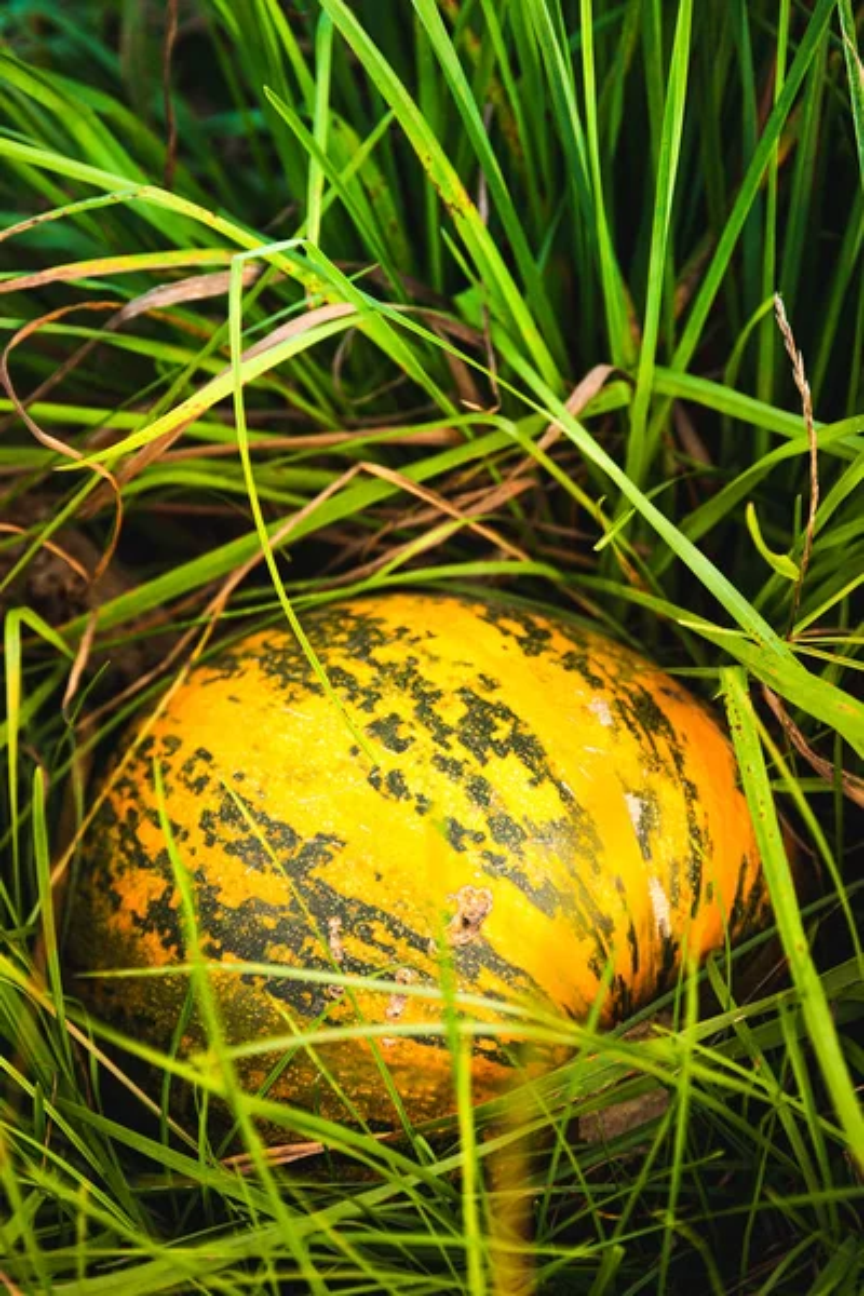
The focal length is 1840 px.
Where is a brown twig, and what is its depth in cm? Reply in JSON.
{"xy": [813, 448], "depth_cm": 69.3}
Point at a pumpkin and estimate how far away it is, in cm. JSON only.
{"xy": [415, 847], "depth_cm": 70.7}
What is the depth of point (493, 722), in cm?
73.6
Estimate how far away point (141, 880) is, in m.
0.74
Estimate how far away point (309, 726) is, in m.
0.74
